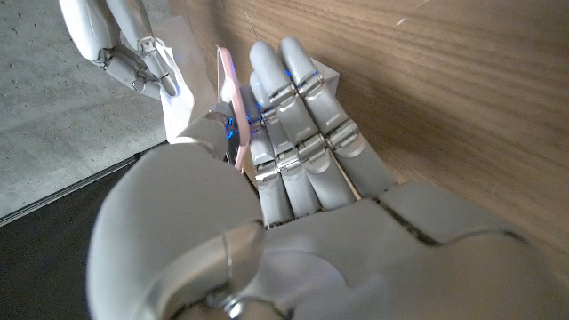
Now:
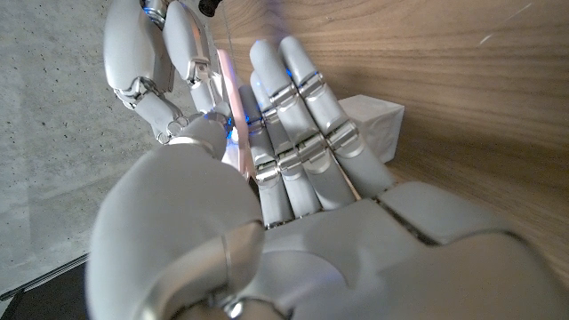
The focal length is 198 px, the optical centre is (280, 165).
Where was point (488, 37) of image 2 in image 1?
[403, 20]
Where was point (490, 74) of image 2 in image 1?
[400, 56]
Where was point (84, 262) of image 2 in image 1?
[28, 214]
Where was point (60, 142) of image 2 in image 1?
out of view
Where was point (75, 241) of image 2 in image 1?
[9, 193]
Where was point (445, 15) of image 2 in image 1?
out of view
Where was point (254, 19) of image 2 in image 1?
out of view
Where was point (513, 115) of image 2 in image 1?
[410, 96]
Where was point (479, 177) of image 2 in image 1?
[385, 144]
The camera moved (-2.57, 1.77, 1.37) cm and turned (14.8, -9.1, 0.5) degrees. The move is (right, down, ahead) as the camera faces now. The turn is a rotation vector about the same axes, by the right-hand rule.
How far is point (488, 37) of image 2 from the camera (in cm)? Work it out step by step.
In image 1: (403, 20)
Lens distortion: small, but non-square pixels can throw off triangulation
Depth by eye ~ 12.2 cm
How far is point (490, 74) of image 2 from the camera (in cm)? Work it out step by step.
In image 1: (400, 56)
Lens distortion: small, but non-square pixels can throw off triangulation
Depth by eye ~ 12.6 cm
